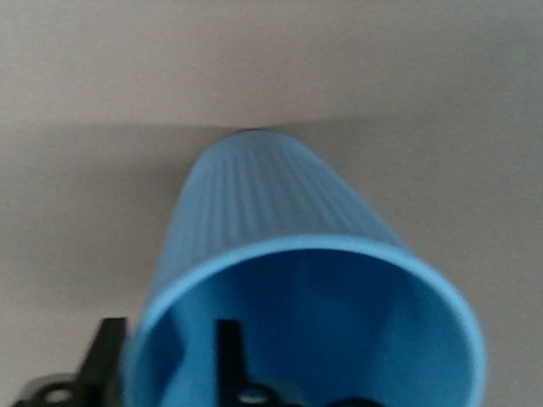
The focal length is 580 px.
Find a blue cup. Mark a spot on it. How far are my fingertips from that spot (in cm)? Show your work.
Where the fingertips would meet: at (168, 375), depth ≈ 16.4 cm
Blue cup: at (274, 247), depth ≈ 11.6 cm
Forward = object depth − fingertip depth = 11.6 − 16.4 = -4.8 cm
Right of the fingertips ≈ 2.5 cm
Down from the fingertips ≈ -4.4 cm
Total distance = √(forward² + right² + down²) = √((-4.8)² + 2.5² + (-4.4)²) = 7.0 cm
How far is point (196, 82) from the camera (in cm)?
20.8
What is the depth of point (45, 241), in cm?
23.1
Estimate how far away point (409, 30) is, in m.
0.20
